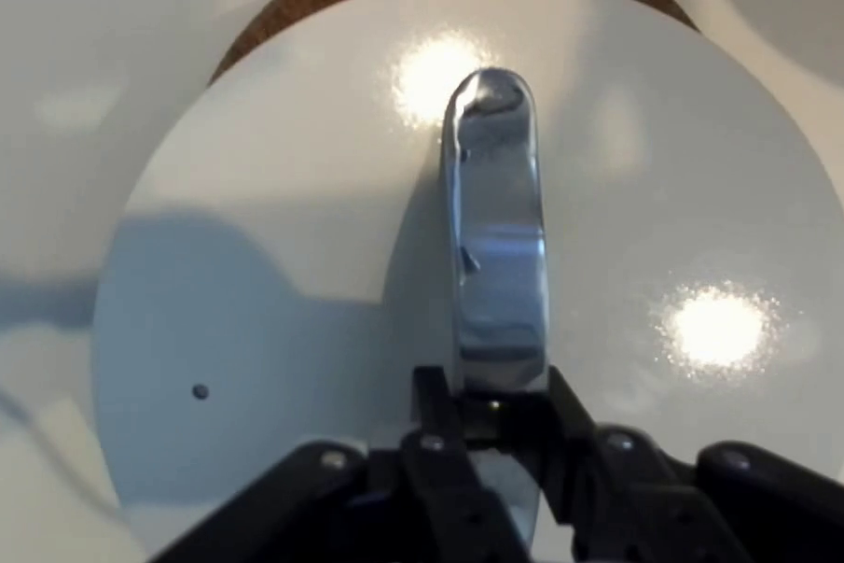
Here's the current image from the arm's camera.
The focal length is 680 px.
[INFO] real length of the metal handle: 0.075 m
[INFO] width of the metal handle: 0.022 m
